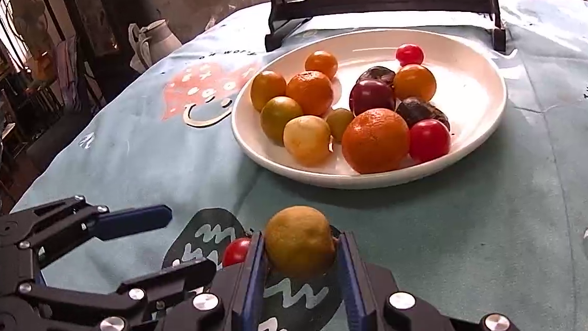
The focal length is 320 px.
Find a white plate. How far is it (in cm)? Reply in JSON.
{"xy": [471, 94], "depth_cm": 26.9}
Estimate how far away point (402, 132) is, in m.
0.18
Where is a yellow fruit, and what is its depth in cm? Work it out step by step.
Pixel: (298, 235)
Endpoints: (290, 207), (308, 277)
Size in the image = sqrt((308 - 290)^2 + (277 - 207)^2) = 72 px
Real size: about 2.8 cm
Distance = focal length * real size / size in the image = 320 * 2.8 / 72 = 12.4 cm
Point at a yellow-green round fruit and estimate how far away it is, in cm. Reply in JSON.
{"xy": [339, 118], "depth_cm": 25.5}
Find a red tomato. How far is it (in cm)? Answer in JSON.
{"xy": [428, 137], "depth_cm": 19.1}
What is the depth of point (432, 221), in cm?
19.2
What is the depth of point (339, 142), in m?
0.26
